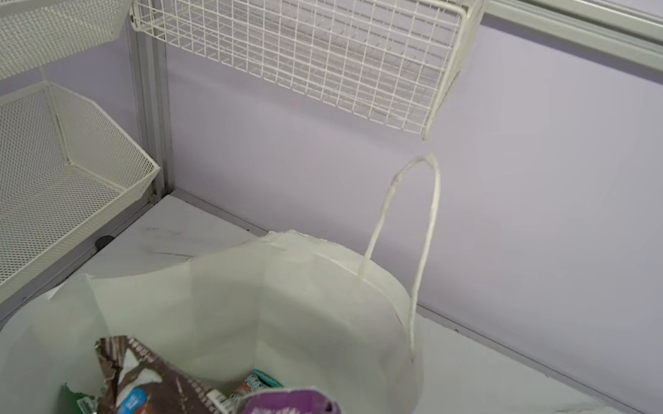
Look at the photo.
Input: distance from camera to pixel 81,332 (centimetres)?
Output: 24.0
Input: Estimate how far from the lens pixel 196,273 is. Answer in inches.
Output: 9.9
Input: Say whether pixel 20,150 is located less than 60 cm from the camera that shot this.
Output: Yes.
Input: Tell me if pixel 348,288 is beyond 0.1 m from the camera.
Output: Yes.
